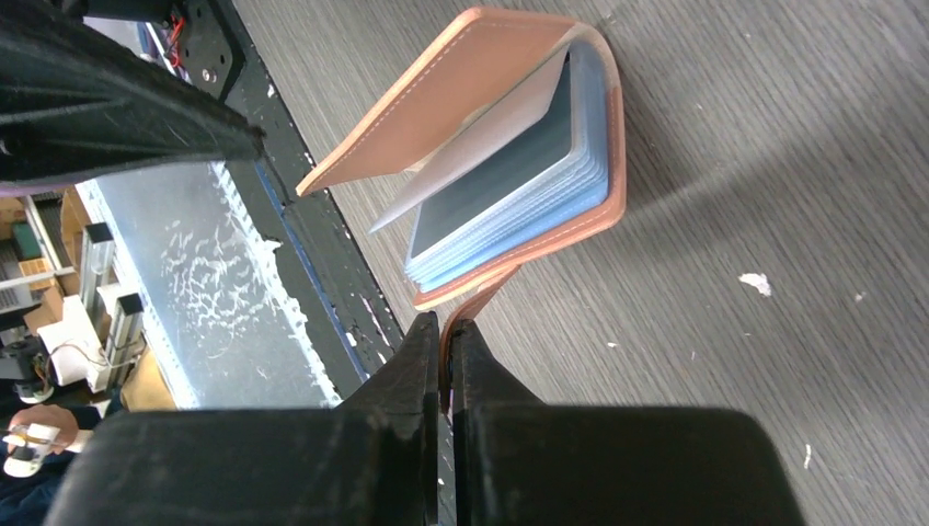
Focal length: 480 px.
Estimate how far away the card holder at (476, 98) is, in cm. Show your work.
Physical span ≈ 10.7 cm
Edges: (409, 250), (607, 46)
Span in the image = sqrt((607 - 409)^2 + (250 - 46)^2) = 284 px
Depth = focal length * physical span / span in the image = 480 * 10.7 / 284 = 18.1 cm
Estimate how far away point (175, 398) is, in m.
0.685
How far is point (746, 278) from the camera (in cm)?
16.2
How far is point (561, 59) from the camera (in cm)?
16.2
